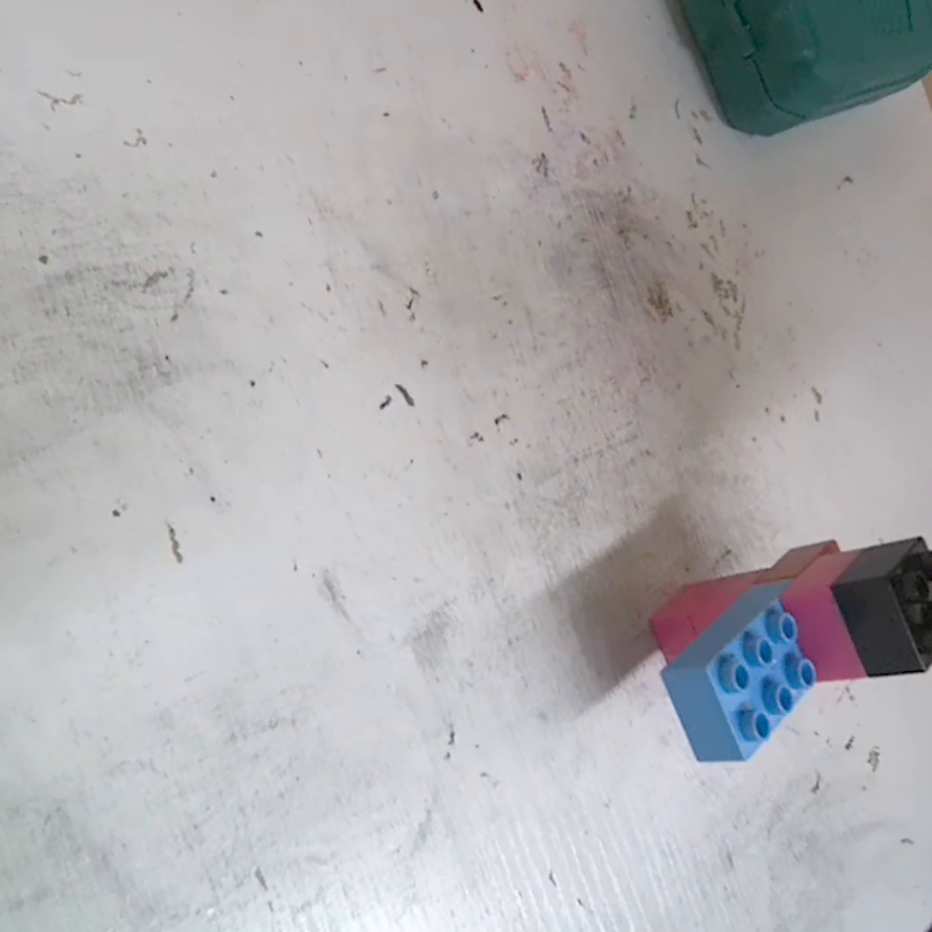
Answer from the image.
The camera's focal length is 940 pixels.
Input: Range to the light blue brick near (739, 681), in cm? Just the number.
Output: 30.3
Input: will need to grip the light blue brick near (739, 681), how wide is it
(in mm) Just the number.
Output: 51
